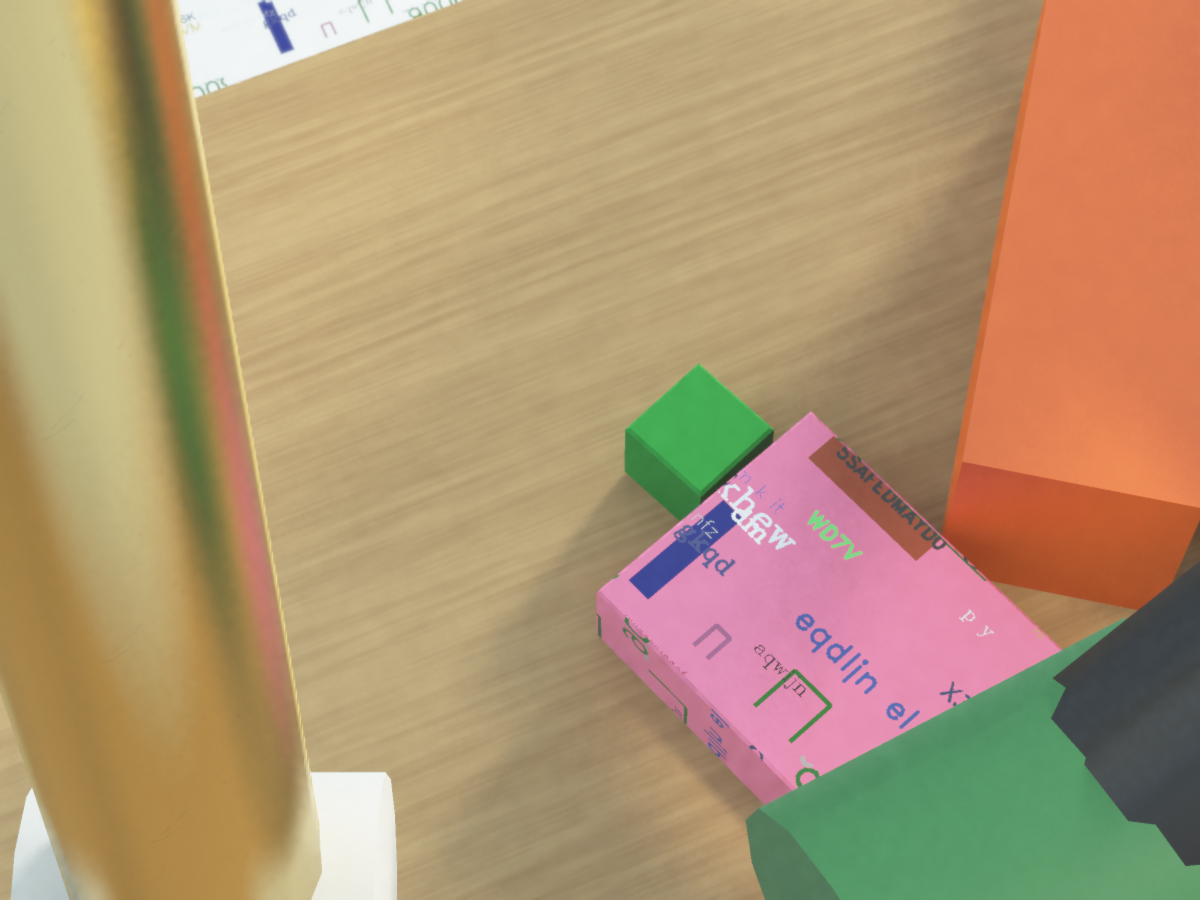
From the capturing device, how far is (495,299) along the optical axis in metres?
0.761

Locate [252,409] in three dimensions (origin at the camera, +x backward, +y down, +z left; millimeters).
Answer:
(-747, -10, 90)

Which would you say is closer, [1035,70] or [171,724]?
[171,724]

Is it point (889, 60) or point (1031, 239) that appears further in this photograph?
point (889, 60)

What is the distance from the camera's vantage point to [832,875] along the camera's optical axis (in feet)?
1.595

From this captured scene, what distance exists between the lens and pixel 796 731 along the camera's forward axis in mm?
679

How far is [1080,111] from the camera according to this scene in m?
0.711

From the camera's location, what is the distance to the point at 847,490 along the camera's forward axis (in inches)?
27.78

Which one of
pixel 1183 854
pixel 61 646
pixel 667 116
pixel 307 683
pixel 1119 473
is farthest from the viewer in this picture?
pixel 667 116

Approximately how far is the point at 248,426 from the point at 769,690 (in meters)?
0.283

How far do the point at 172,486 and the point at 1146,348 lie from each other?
1.120ft

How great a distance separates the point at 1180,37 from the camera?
720 mm

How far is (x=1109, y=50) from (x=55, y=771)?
0.367m

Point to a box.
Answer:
(810,616)

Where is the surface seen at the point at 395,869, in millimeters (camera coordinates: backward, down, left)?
(-574, 83, 41)

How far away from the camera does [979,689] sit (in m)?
0.683

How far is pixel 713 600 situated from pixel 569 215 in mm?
131

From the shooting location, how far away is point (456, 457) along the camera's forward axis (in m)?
0.741
